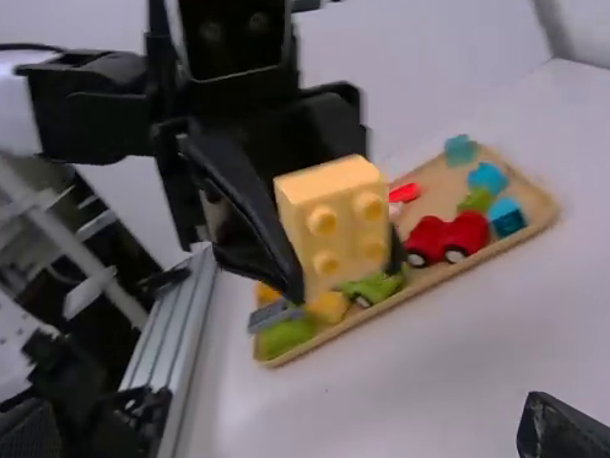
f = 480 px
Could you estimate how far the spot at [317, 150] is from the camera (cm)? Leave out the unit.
20.7
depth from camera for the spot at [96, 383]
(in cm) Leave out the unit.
45.2
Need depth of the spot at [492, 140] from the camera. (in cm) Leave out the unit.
70.1
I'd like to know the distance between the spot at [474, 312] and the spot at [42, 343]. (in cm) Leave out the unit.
39.7
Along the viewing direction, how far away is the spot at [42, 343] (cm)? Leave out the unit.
41.5
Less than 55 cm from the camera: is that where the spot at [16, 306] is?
Yes.
